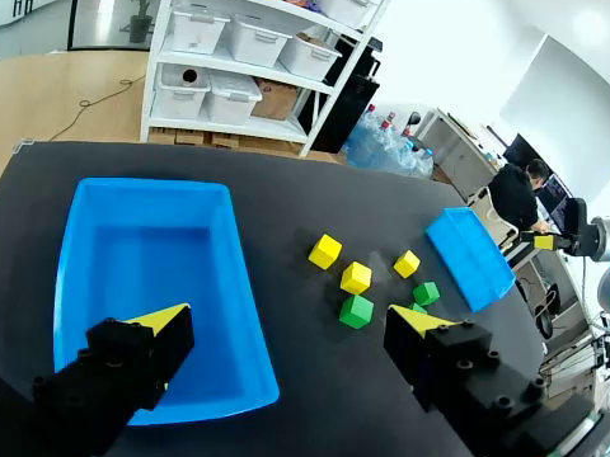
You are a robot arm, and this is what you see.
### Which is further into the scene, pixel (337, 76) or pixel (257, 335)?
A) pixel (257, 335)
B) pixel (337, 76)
B) pixel (337, 76)

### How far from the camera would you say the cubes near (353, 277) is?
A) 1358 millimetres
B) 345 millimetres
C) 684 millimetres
B) 345 millimetres

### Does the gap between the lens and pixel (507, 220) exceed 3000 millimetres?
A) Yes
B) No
B) No

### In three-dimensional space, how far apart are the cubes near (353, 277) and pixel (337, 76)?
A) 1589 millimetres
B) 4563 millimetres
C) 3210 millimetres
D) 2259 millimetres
A) 1589 millimetres

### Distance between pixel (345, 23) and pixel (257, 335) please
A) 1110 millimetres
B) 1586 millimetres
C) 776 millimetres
B) 1586 millimetres

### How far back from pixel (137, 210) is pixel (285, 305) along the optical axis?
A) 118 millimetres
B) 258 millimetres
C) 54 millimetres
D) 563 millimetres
C) 54 millimetres

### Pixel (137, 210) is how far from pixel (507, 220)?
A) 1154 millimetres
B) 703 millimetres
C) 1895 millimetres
C) 1895 millimetres

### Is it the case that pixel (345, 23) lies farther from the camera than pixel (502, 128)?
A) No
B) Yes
A) No

